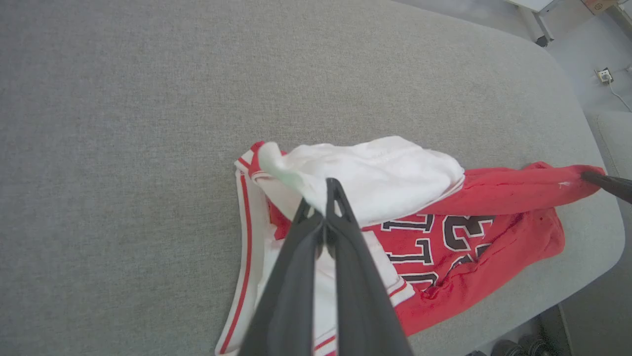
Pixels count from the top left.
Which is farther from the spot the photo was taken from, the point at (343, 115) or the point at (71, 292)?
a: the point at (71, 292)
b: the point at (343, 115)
b

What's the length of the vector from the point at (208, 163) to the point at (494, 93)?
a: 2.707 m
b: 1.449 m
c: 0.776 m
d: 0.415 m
d

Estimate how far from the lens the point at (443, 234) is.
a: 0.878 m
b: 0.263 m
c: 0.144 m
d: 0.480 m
b

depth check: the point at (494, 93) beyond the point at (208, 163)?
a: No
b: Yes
b

